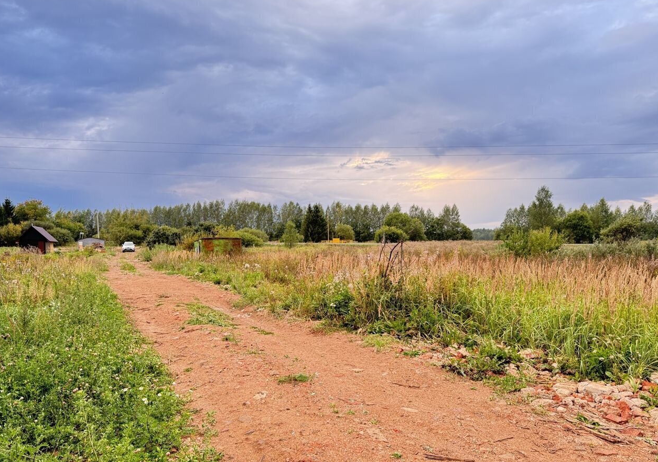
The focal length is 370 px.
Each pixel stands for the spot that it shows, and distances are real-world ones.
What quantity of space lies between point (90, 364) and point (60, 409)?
0.86 meters

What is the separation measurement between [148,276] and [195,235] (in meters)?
12.1

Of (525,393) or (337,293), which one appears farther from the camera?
(337,293)

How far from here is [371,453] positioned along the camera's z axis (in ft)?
9.14

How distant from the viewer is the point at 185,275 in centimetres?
1548

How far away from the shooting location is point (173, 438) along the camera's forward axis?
301 centimetres

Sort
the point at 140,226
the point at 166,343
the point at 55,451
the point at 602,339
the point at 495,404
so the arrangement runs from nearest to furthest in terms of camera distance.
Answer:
the point at 55,451 → the point at 495,404 → the point at 602,339 → the point at 166,343 → the point at 140,226

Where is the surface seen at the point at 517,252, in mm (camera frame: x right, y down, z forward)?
(7246, 848, 14162)

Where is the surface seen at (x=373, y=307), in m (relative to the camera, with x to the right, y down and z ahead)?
(0.81, 1.40, 6.70)

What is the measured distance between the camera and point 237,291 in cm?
1081

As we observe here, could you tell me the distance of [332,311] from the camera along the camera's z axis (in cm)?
709

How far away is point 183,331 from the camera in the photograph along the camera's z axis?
256 inches

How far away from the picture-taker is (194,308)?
830 cm

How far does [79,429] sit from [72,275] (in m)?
9.68

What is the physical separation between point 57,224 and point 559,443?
3514 inches

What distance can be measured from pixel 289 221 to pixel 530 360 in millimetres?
37659

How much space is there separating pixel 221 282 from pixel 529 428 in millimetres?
10937

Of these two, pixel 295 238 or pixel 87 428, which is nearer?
pixel 87 428

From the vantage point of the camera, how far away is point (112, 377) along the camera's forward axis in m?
4.03

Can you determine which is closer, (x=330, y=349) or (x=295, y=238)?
(x=330, y=349)

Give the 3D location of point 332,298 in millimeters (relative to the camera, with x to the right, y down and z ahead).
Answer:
(72, 1350, 7350)

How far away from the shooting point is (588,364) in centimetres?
438

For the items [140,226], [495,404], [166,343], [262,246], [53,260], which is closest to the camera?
[495,404]
